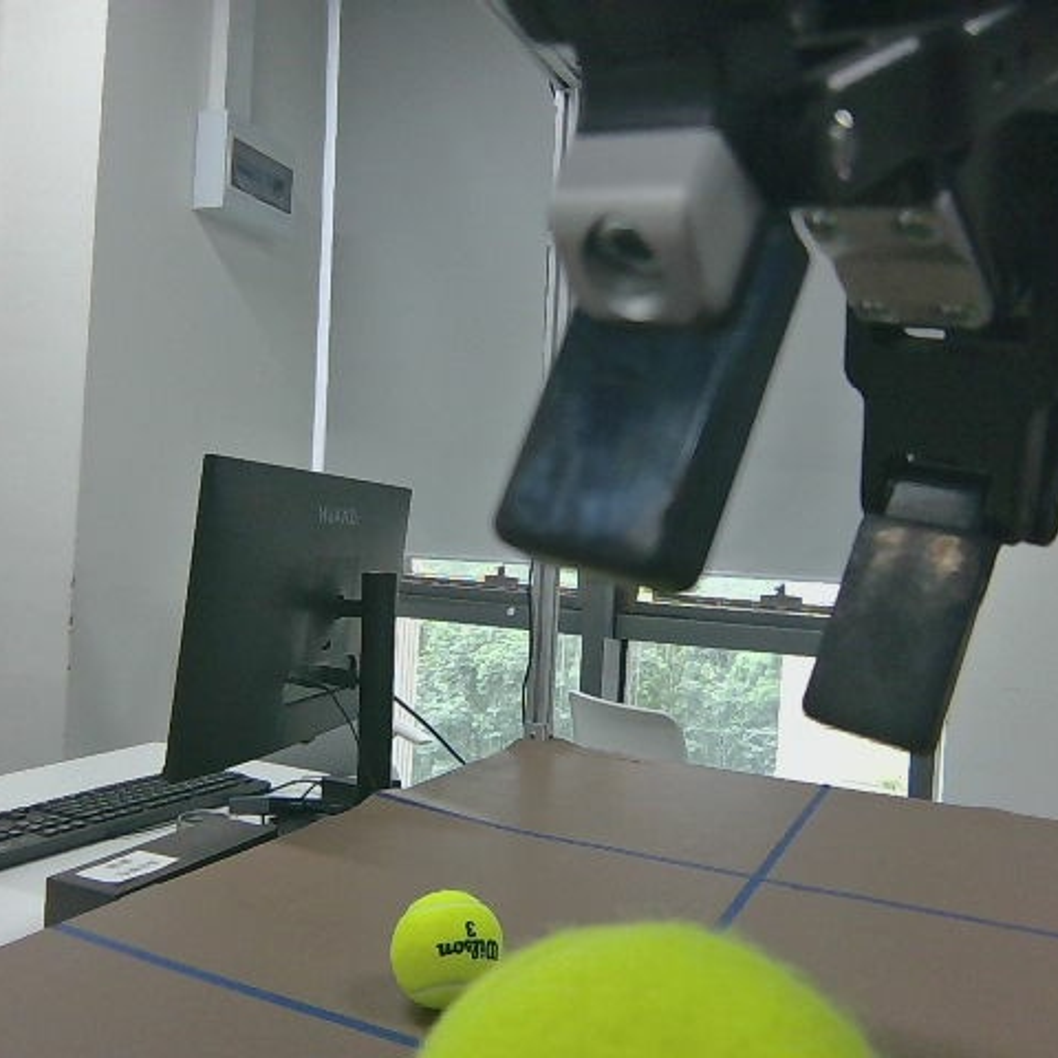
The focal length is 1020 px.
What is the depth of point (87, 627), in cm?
223.9
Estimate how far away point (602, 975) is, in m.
0.12
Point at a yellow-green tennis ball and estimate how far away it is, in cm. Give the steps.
Position in the image: (448, 937)
Edges: (397, 981), (486, 905)
Span in pixels = √((486 - 397)² + (981 - 905)²) = 117 px
Actual span ≈ 6.7 cm
Depth = focal length · actual span / span in pixels = 1020 · 6.7 / 117 = 58.4 cm
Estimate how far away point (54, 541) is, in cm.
221.1
